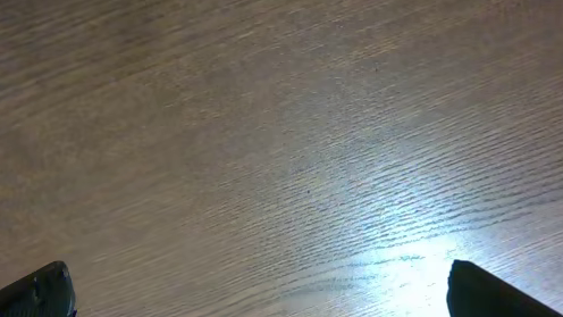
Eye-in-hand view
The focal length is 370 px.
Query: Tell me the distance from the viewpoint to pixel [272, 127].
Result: 20.8 cm.
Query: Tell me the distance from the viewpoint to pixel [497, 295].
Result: 8.0 cm.
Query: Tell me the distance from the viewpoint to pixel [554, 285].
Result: 27.6 cm.
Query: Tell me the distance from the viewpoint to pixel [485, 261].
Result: 25.9 cm.
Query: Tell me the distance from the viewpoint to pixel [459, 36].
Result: 21.5 cm.
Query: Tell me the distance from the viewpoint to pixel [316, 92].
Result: 20.8 cm.
